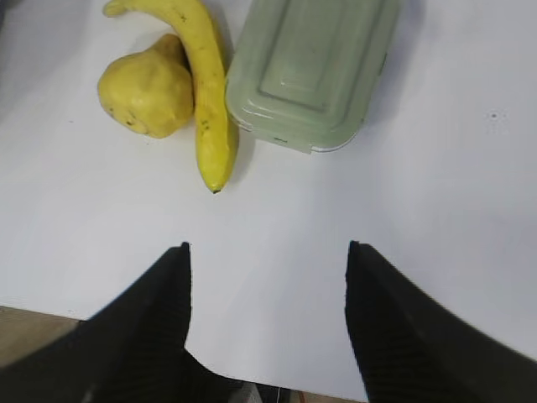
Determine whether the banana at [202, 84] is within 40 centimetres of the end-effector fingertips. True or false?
true
